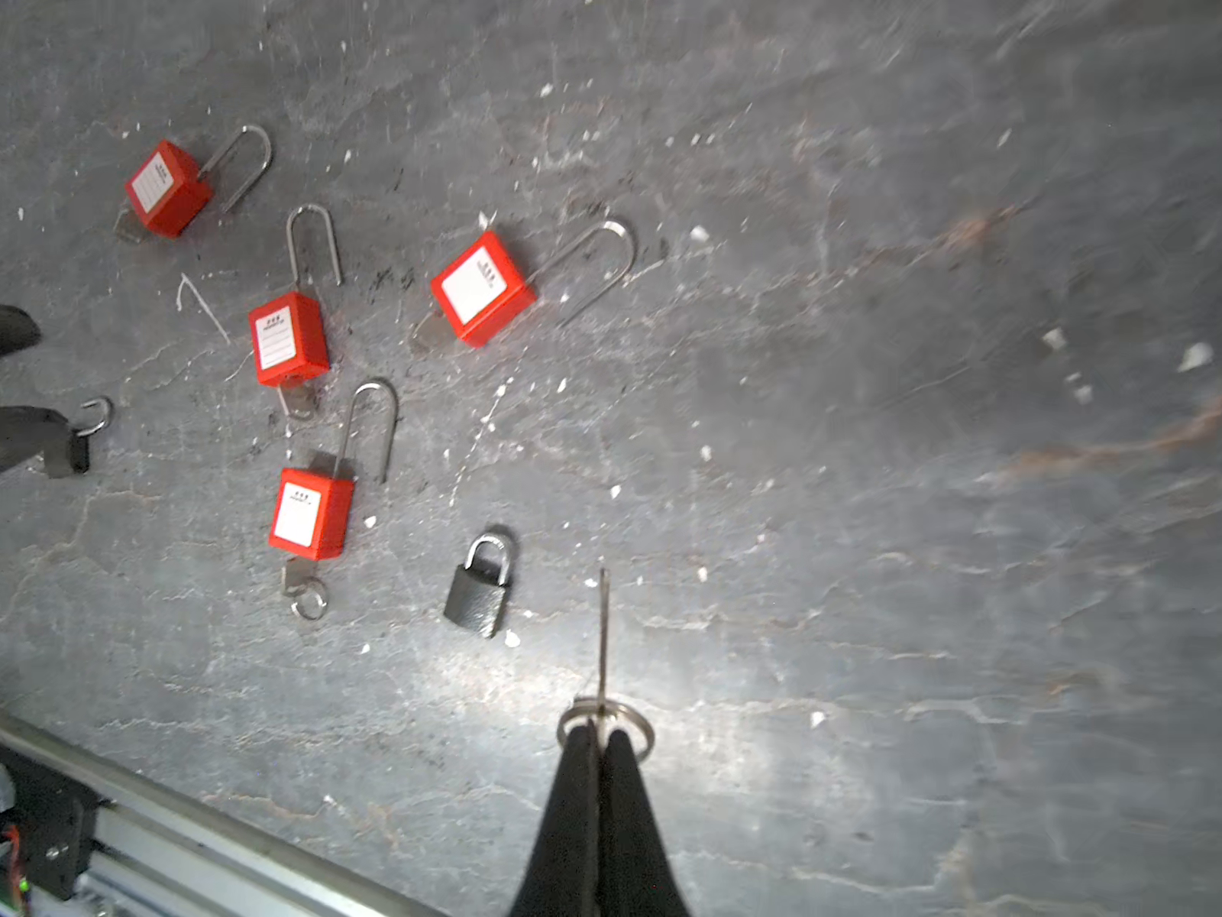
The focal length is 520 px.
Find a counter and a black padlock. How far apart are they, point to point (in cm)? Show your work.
Counter: pixel (928, 476), depth ≈ 23.1 cm
Black padlock: pixel (480, 588), depth ≈ 27.9 cm
Offset across the image ≈ 21.9 cm
Depth offset = 27.9 - 23.1 = 4.8 cm
Straight-line distance = √(offset across the image² + depth offset²) = √(21.9² + 4.8²) = 22.4 cm
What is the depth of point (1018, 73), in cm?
22.8
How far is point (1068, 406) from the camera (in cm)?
21.8
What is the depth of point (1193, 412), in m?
0.21
